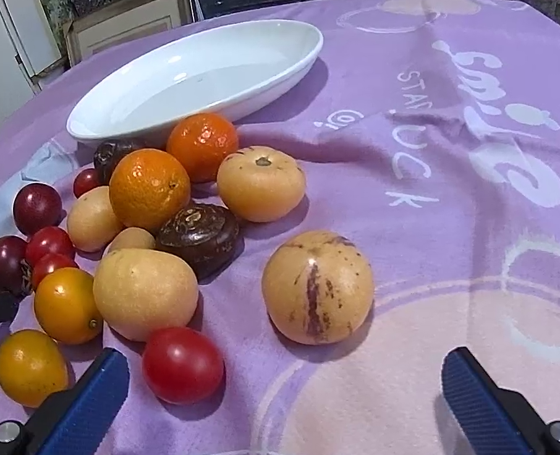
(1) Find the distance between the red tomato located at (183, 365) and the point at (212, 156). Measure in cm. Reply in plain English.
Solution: The estimated distance from the point at (212, 156) to the red tomato located at (183, 365) is 13.3 cm.
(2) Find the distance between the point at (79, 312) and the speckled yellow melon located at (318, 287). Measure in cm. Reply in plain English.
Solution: The estimated distance from the speckled yellow melon located at (318, 287) to the point at (79, 312) is 11.2 cm.
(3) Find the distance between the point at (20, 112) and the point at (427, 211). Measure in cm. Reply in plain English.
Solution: The estimated distance from the point at (427, 211) to the point at (20, 112) is 74.2 cm.
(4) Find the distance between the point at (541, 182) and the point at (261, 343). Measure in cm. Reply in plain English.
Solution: The estimated distance from the point at (261, 343) to the point at (541, 182) is 17.9 cm.
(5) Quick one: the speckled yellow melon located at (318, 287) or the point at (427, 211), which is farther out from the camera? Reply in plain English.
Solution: Between the speckled yellow melon located at (318, 287) and the point at (427, 211), the one that lies farther from the camera is the point at (427, 211).
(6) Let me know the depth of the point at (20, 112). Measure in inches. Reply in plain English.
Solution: In this image, the depth of the point at (20, 112) is roughly 23.2 in.
